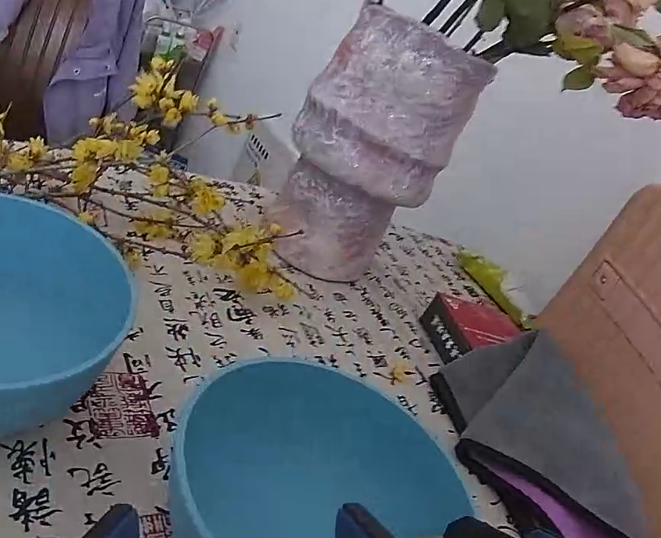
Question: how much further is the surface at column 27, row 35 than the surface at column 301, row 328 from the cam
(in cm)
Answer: 40 centimeters.

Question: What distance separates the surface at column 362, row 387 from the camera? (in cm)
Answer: 29 centimeters.

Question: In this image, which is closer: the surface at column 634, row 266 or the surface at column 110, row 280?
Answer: The surface at column 110, row 280.

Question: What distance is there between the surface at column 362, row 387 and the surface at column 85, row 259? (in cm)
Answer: 16 centimeters.

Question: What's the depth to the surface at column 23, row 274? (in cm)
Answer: 29 centimeters.

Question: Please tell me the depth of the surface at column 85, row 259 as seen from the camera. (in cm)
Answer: 29 centimeters.

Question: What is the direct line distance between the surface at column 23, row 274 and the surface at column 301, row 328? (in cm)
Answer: 21 centimeters.

